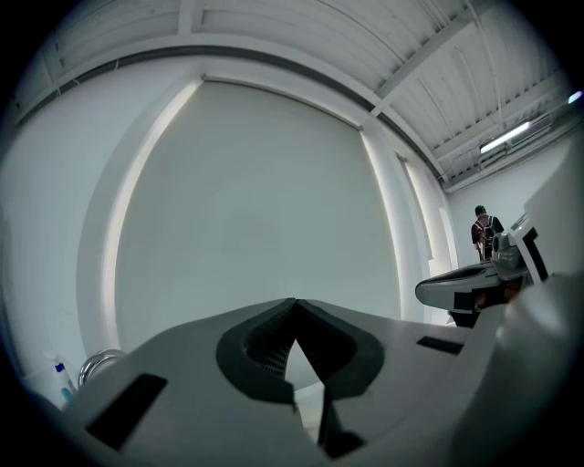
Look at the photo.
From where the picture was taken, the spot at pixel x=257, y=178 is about 54.6 cm away.
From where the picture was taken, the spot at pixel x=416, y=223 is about 80.5 cm away.
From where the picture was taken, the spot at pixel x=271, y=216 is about 52.9 cm away.
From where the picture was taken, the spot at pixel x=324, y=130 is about 85.8 cm away.
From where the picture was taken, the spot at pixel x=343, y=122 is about 104.9 cm away.
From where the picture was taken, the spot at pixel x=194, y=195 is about 42.8 cm away.
